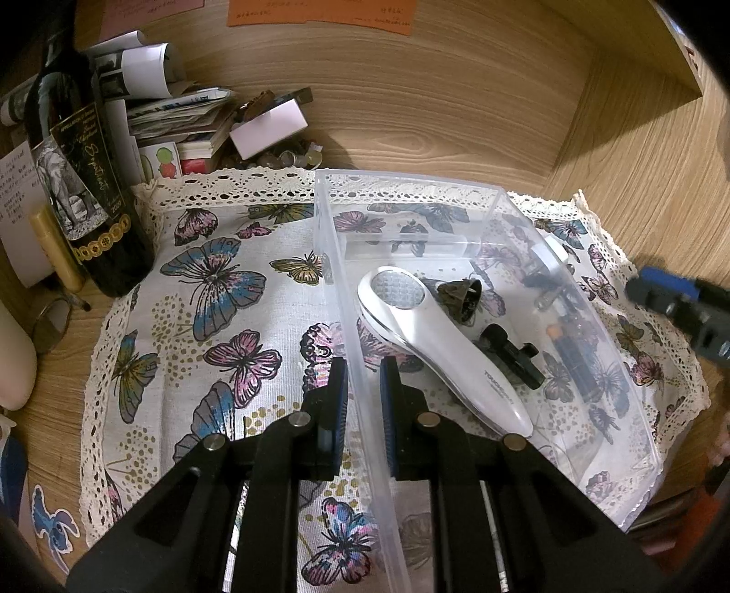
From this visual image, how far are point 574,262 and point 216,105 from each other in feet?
1.42

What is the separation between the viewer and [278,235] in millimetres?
231

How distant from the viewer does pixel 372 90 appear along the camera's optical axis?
10.60 inches

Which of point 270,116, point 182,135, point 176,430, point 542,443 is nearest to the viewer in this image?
point 176,430

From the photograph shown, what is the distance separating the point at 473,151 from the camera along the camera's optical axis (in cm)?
35.4

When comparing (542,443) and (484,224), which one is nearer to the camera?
(542,443)

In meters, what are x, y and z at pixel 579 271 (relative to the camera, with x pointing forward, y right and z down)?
(0.288, 0.281, -0.031)

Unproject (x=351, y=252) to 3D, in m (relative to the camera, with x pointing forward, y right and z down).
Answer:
(0.235, -0.011, -0.036)

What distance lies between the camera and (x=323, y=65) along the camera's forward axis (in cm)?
23.4

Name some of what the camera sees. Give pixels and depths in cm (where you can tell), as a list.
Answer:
- clear bin (497, 195)
- butterfly cloth (219, 329): 17.1 cm

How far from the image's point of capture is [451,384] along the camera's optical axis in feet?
0.49

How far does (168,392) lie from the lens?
135 mm

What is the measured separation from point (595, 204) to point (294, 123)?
1.439 feet

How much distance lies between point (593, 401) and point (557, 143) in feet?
1.38

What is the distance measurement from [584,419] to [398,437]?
19.5 cm

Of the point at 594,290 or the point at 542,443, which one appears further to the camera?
the point at 594,290

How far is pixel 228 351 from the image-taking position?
0.16 meters

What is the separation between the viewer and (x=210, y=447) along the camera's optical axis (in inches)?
2.42
